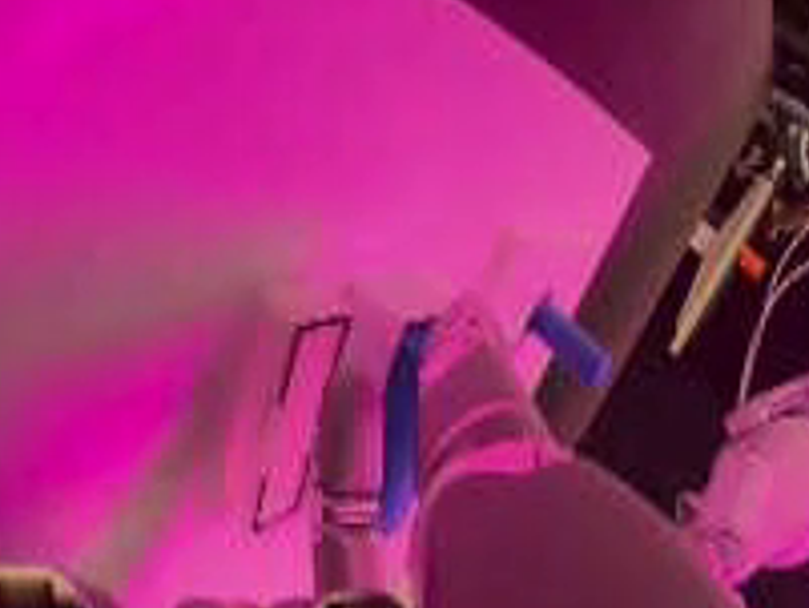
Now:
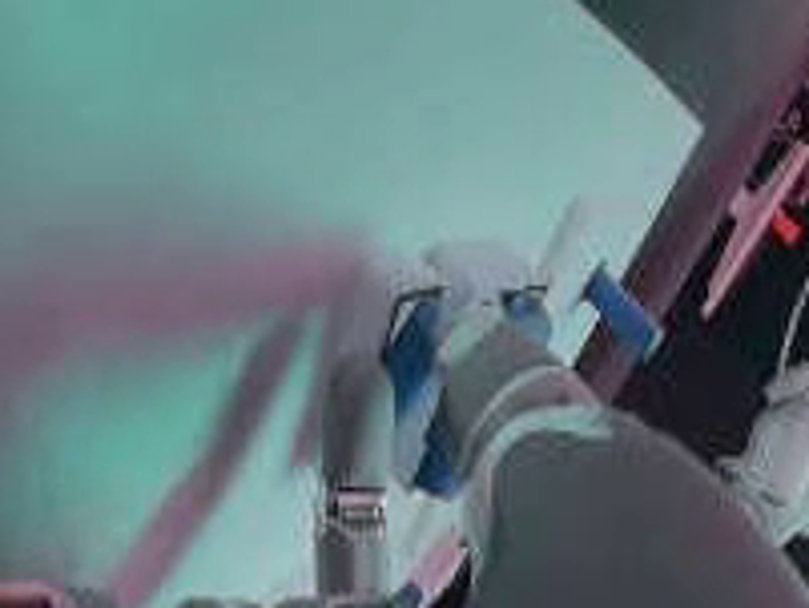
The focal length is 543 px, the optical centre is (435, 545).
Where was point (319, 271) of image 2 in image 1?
[240, 311]
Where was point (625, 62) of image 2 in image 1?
[560, 94]
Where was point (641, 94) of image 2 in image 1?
[581, 127]
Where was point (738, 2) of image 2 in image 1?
[681, 32]
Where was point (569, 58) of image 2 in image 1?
[497, 91]
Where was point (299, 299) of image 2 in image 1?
[221, 340]
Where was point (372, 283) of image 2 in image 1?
[298, 323]
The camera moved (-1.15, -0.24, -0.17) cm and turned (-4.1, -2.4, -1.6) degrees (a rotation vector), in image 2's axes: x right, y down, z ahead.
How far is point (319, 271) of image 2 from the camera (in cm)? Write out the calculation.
In image 1: (240, 311)
Lens distortion: too large to triangulate
Depth by eye ≈ 10.7 cm
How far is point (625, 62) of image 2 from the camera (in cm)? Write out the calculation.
In image 1: (560, 94)
Lens distortion: too large to triangulate
Depth by eye ≈ 14.8 cm
